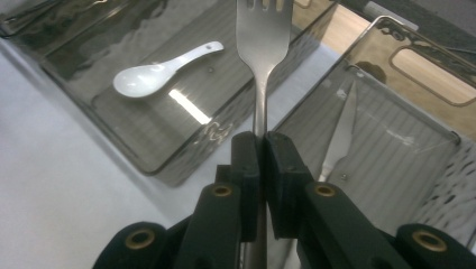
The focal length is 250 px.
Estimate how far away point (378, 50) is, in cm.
26.7
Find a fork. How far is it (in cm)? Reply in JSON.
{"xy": [263, 19], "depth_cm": 10.9}
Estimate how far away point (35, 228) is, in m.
0.236
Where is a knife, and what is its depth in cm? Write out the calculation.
Location: (341, 141)
Edge pixels: (335, 130), (352, 136)
Size in the image = √((352 − 335)² + (136 − 130)²) = 18 px
Actual size ≈ 2.0 cm
Depth = focal length × actual size ÷ size in the image = 250 × 2.0 ÷ 18 = 27.8 cm
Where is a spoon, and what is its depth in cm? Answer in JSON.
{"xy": [139, 81], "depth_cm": 27.2}
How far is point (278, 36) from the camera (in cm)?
10.6
